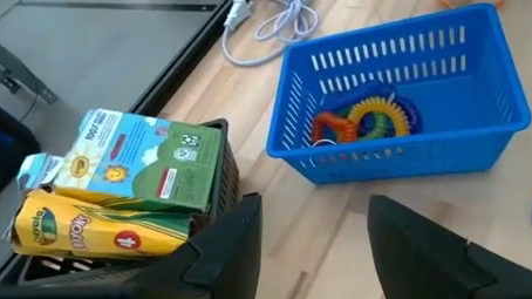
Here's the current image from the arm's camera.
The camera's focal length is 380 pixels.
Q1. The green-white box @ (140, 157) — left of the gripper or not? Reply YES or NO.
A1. YES

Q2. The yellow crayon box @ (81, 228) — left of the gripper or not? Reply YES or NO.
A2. YES

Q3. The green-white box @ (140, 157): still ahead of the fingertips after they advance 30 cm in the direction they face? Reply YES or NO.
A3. NO

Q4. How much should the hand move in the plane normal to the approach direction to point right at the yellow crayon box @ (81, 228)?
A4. left: 126 mm, down: 61 mm

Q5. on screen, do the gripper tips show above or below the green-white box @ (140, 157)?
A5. below

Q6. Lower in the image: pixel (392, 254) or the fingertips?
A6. pixel (392, 254)

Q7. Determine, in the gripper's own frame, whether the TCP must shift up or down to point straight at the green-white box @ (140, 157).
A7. down

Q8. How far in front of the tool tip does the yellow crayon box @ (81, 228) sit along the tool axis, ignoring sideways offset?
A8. 91 mm

